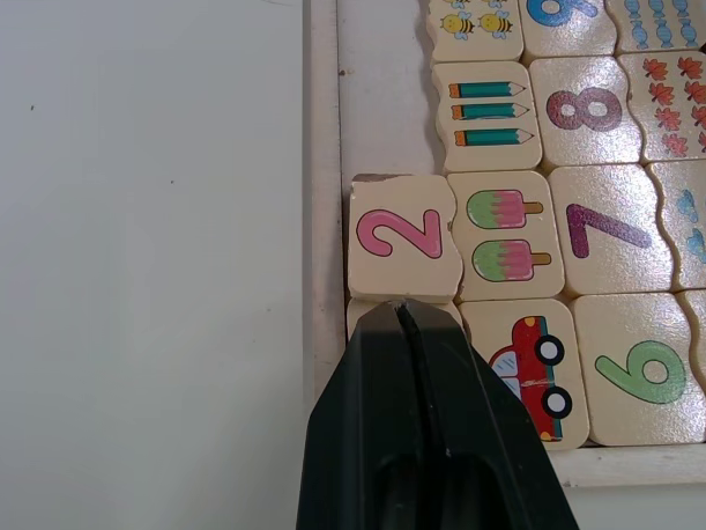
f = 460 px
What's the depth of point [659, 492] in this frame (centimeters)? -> 10.2 centimeters
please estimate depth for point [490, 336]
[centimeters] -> 11.1 centimeters
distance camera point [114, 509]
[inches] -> 4.0 inches
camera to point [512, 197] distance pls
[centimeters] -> 12.1 centimeters
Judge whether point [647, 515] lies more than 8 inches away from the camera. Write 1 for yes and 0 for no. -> 0
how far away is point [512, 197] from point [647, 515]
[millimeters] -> 81 millimeters
